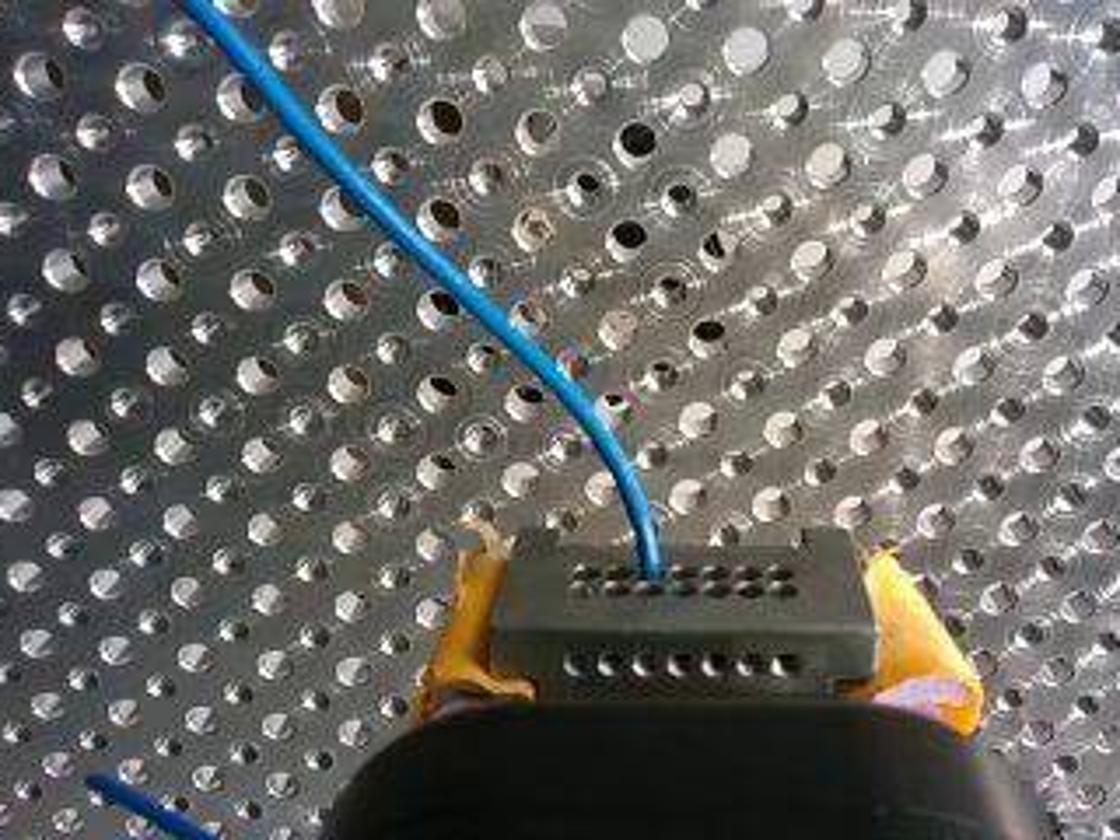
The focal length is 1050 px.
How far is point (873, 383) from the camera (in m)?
0.239
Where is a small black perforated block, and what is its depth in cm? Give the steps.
Pixel: (750, 628)
Opposite edges: (495, 614), (869, 614)
Span in pixels = 869 - 495 = 374 px
Real span ~ 4.2 cm
Distance from the camera = focal length * real span / span in pixels = 1050 * 4.2 / 374 = 11.8 cm
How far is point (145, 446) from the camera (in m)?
0.246
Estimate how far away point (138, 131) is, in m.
0.216
